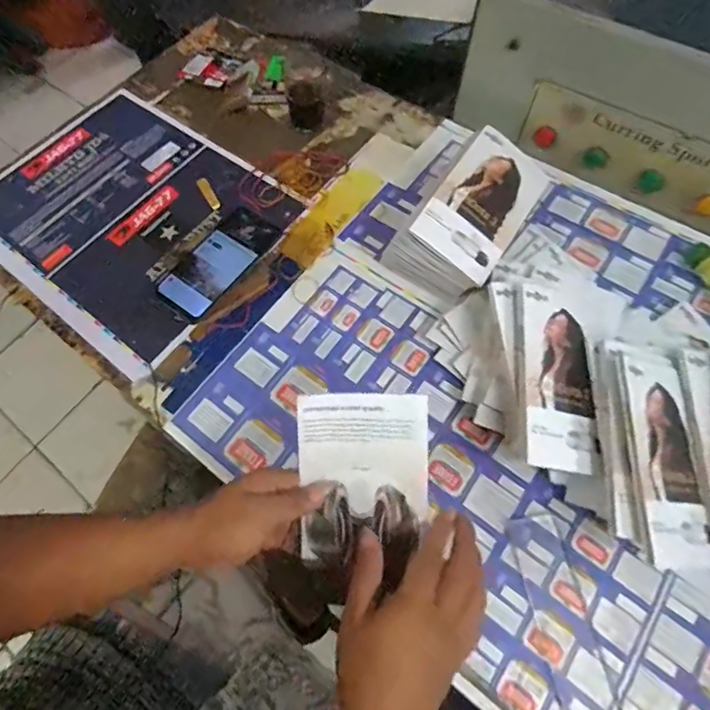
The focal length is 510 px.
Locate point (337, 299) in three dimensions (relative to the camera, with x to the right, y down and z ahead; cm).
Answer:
(-2.4, -7.3, 63.9)

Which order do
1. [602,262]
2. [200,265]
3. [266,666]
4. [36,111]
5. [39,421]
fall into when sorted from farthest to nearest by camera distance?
[36,111] → [39,421] → [602,262] → [200,265] → [266,666]

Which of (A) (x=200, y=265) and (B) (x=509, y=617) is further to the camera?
(A) (x=200, y=265)

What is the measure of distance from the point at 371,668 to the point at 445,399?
289mm

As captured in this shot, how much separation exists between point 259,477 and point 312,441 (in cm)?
5.1

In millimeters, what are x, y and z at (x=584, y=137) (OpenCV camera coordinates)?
(319, -310, 729)

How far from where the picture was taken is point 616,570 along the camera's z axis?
0.535 metres

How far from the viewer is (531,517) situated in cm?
54.8

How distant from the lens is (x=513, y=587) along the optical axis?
525mm

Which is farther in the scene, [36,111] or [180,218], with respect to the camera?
[36,111]

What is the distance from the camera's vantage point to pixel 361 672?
0.369m

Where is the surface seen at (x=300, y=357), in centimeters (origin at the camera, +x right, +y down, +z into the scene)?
(-6.7, 0.0, 60.9)

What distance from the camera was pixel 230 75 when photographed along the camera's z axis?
0.775m

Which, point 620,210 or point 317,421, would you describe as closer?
point 317,421

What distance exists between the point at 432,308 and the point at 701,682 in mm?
407

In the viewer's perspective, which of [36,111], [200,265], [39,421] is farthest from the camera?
[36,111]

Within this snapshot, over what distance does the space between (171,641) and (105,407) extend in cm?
104.2

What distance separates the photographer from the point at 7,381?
136.5 cm

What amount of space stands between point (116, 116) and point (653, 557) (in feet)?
2.866

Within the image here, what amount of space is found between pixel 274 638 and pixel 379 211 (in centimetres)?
50.4

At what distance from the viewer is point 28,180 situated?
703 millimetres

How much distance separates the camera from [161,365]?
0.595 metres

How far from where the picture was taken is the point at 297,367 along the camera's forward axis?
0.603 m
